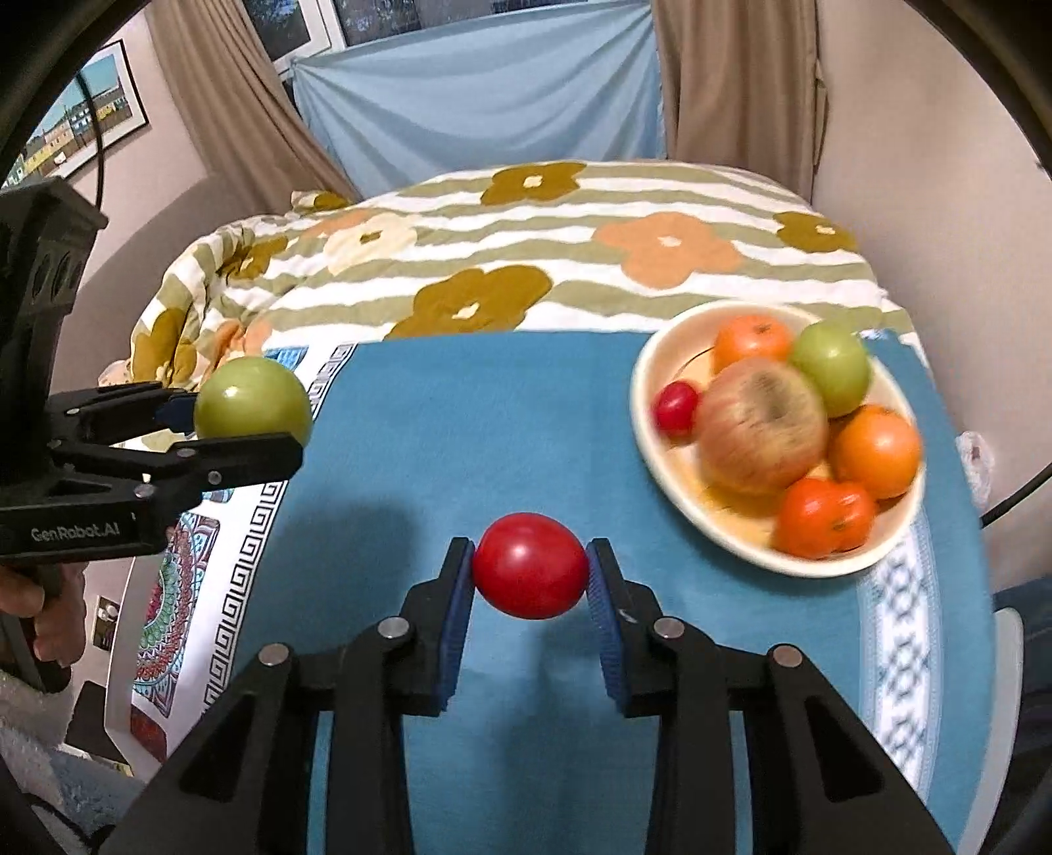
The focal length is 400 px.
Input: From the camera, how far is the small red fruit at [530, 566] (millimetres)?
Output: Its depth is about 103 millimetres.
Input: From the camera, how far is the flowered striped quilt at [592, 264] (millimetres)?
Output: Its depth is about 660 millimetres.
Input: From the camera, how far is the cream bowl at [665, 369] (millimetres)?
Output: Its depth is about 245 millimetres.
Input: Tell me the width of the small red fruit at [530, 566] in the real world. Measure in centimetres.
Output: 3.3 centimetres or so.
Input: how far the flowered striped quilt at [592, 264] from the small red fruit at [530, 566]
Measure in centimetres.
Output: Close to 67.5 centimetres.
